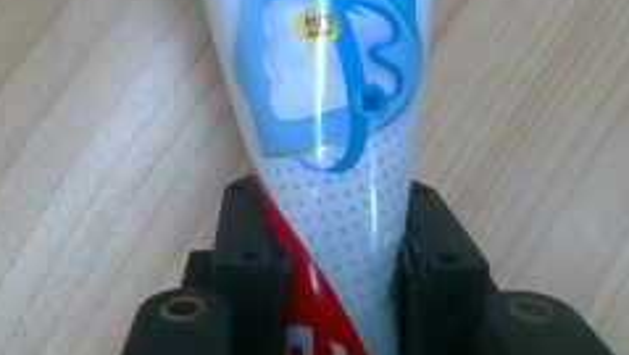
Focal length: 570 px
Question: Estimate the camera's range to point (298, 17). Answer in inches. Tell me briefly.
Answer: Point (298, 17) lies at roughly 3.3 inches from the camera.

Question: Which one is less deep in the scene, point (61, 177) or point (559, 322)? Tell me briefly.
Answer: For point (61, 177) versus point (559, 322), closer to the camera is point (559, 322).

Question: Distance of point (64, 198) from camera < 2.2 inches?
Answer: Nope

Question: What depth would a depth sensor at the camera report for point (111, 222) in inches? Tell me briefly.
Answer: The camera is separated from point (111, 222) by 4.9 inches.

